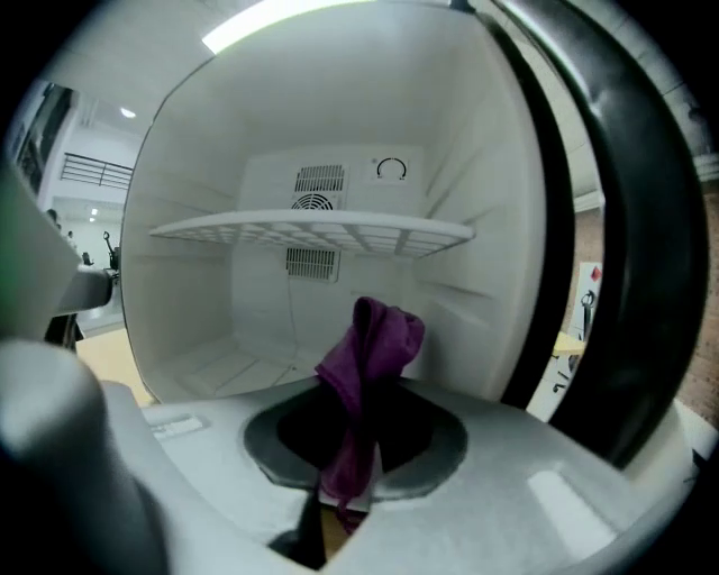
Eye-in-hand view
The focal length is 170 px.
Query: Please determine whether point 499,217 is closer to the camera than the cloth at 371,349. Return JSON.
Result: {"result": true}
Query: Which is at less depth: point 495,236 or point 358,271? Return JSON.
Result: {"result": "point 495,236"}
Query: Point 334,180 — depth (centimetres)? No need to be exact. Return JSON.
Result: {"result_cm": 25}
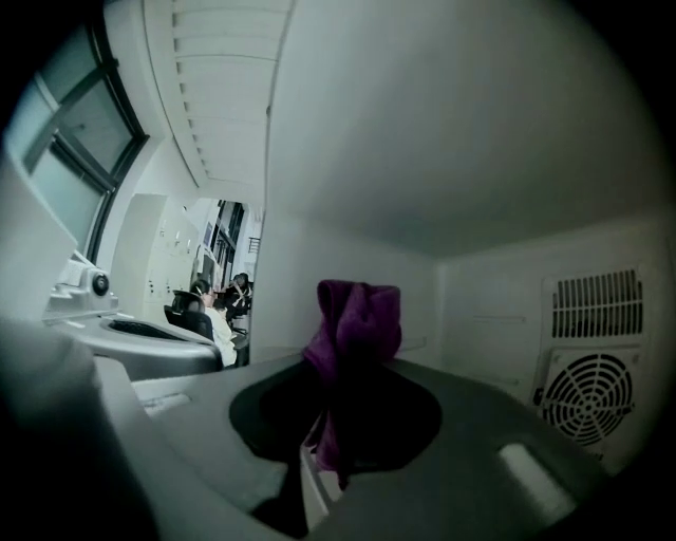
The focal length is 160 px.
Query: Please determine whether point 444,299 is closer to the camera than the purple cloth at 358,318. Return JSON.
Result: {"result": false}
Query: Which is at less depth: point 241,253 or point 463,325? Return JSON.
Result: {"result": "point 463,325"}
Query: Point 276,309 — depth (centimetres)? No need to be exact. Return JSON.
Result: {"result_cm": 11}
